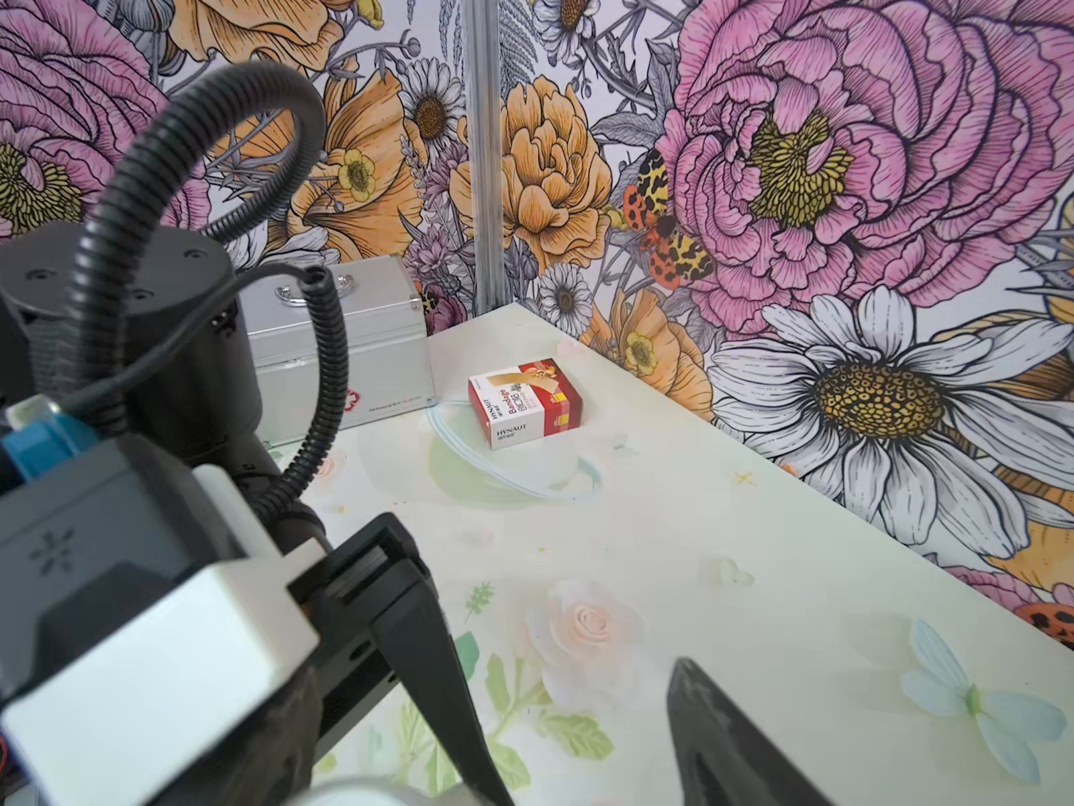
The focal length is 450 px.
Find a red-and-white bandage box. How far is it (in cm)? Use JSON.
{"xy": [525, 398], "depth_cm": 60.3}
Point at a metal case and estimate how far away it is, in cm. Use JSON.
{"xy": [391, 379], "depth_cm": 62.2}
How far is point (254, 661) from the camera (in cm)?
6.6
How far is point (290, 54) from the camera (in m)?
0.565
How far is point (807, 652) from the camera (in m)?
0.405
